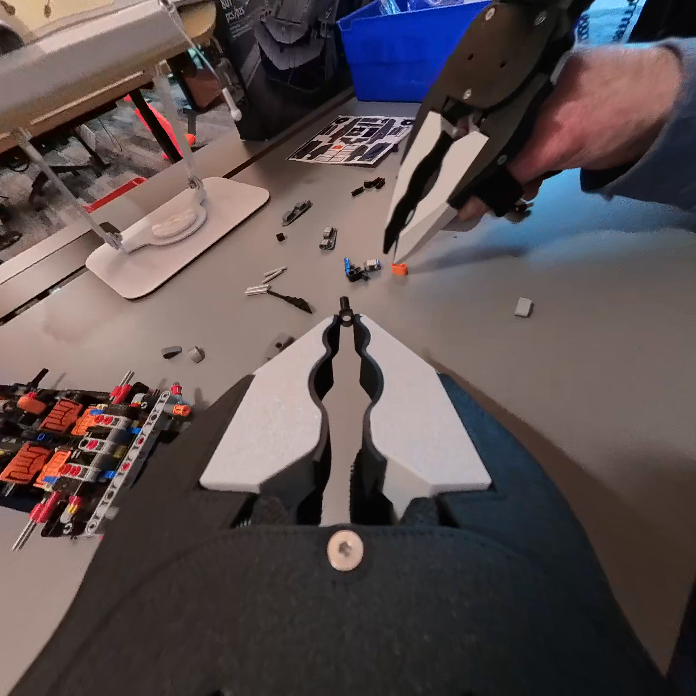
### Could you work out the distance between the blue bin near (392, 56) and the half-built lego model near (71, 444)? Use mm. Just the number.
613

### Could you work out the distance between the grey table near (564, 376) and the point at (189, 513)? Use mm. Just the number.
213

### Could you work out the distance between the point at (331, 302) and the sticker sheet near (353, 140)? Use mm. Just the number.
327

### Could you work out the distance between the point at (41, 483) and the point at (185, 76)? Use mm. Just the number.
4756

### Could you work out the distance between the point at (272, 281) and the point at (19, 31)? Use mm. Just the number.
256

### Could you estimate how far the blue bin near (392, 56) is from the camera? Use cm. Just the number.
44.1

